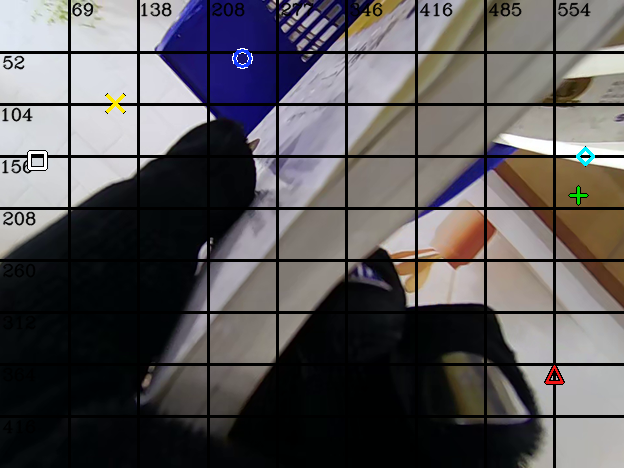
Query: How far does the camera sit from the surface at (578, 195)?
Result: 578 millimetres
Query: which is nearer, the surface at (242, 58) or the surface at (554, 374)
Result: the surface at (242, 58)
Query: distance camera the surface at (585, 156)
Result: 176 millimetres
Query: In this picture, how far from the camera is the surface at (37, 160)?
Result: 522 millimetres
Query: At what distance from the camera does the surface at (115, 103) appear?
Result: 532 millimetres
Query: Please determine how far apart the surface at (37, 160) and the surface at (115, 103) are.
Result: 148 millimetres
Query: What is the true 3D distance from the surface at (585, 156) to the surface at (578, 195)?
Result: 494 millimetres
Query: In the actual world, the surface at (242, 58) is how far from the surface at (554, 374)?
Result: 608 millimetres
